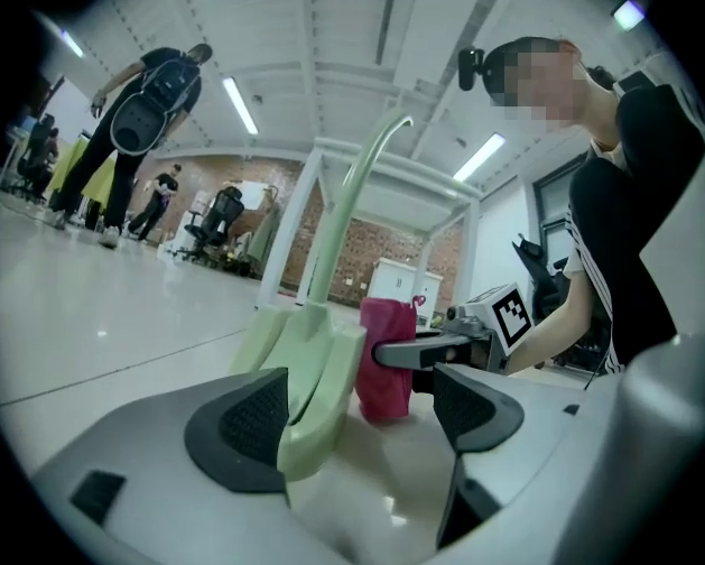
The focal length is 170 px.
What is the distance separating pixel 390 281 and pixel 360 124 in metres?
2.69

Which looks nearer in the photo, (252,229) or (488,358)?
(488,358)

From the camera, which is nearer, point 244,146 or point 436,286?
point 436,286

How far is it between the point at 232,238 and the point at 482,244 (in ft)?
13.76

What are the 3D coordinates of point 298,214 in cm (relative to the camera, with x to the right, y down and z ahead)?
(-20.7, -26.0, 61.1)

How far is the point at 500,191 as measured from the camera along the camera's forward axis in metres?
2.28

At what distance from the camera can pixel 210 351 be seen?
22.5cm

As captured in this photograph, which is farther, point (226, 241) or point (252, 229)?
point (252, 229)

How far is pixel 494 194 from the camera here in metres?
2.42

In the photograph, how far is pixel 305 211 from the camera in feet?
9.34

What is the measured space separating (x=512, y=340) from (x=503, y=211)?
3.42m

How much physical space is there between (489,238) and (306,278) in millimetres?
3199

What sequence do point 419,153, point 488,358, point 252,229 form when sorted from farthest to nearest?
point 252,229 > point 419,153 > point 488,358

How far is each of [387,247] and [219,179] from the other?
380.6cm

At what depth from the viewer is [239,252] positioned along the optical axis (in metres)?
2.13

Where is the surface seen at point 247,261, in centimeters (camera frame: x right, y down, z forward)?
(-156.1, -30.6, 228.9)

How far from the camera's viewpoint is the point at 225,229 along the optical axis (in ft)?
6.54

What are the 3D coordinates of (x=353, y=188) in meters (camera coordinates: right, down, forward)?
(0.000, -0.085, 0.141)

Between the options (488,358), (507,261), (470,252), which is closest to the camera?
(488,358)

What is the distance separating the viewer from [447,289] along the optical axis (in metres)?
2.91

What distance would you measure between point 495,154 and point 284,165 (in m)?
3.89

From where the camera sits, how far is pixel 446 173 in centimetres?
269.4

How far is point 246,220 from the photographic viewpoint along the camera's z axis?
274.2 cm
